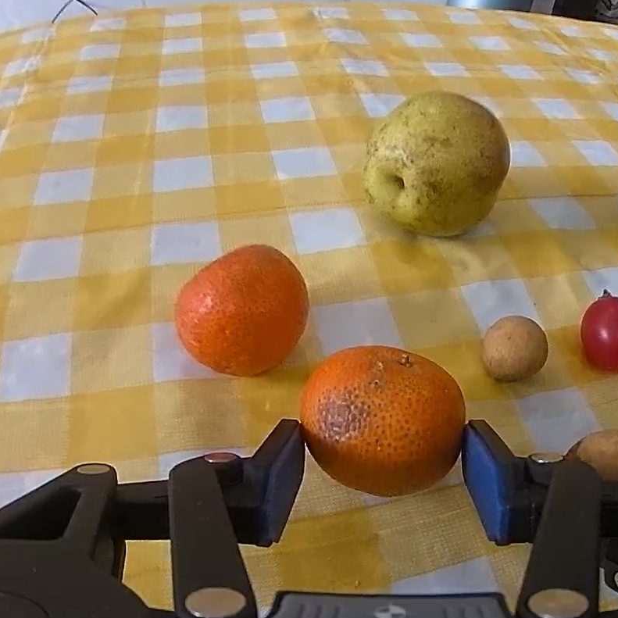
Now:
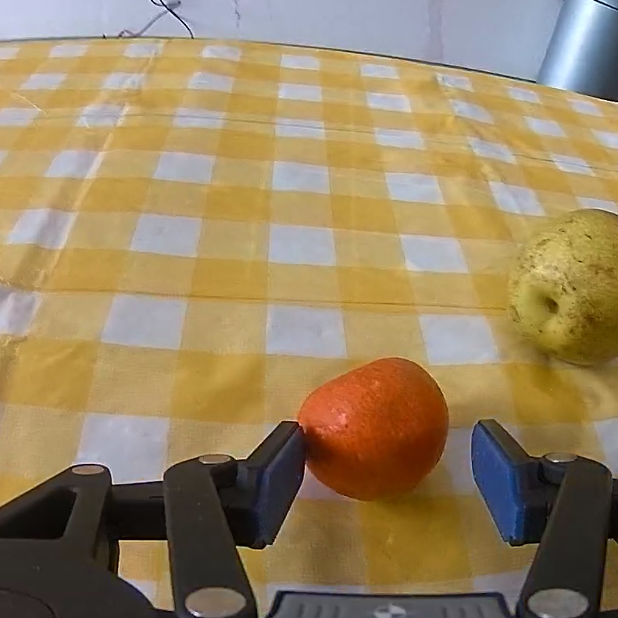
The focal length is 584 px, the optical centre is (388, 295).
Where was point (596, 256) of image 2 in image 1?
[430, 129]
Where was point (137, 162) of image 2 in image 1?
[36, 131]
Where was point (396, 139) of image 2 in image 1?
[271, 71]
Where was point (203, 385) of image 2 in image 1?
[99, 301]
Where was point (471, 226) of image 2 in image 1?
[340, 133]
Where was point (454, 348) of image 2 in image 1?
[322, 238]
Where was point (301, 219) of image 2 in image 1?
[181, 152]
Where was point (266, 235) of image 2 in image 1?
[150, 171]
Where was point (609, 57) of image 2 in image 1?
out of view
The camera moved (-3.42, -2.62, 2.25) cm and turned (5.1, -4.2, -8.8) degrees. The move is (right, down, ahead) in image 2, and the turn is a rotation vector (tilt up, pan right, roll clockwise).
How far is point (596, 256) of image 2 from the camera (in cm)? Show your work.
Match in image 1: (430, 129)
Lens distortion: too large to triangulate
Estimated depth ≈ 20.3 cm
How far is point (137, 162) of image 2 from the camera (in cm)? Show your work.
Match in image 1: (36, 131)
Lens distortion: too large to triangulate
Estimated depth ≈ 28.3 cm
